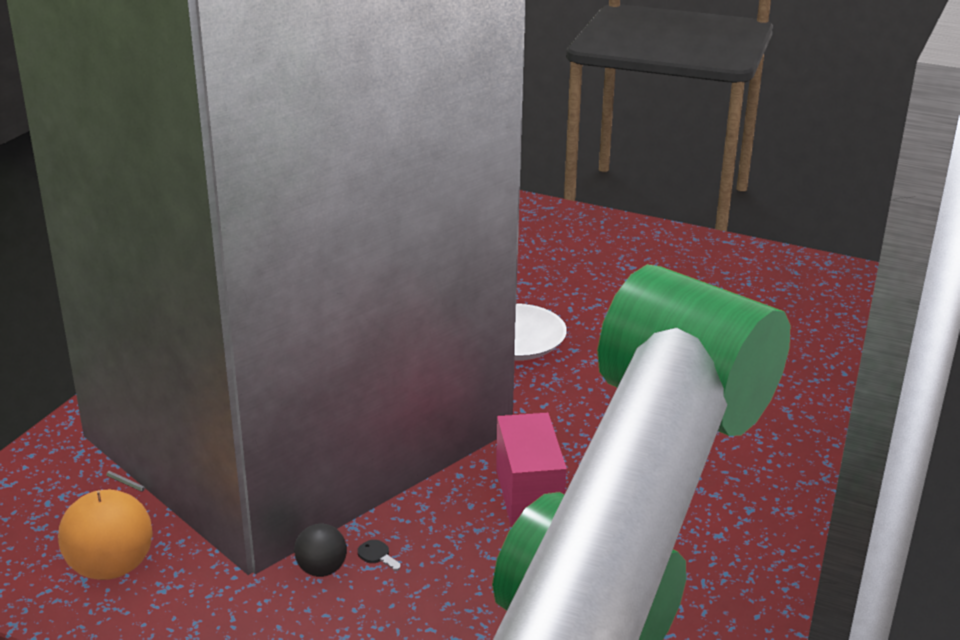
The camera sees the key at (376, 554) at a depth of 1110 millimetres.
The distance from the camera to the block at (528, 461) is 1132 millimetres.
The range from the camera to the surface at (832, 174) is 3549 millimetres.
Relative to the camera, the ball at (320, 550) sits at a depth of 1064 millimetres.
In terms of distance to the camera, between the surface at (867, 258) and the surface at (155, 404) the larger belongs to the surface at (867, 258).
As the crow flies, the surface at (155, 404) to the block at (528, 461) is 327 millimetres.
Looking through the camera, the surface at (156, 493) is about 1175 millimetres away.
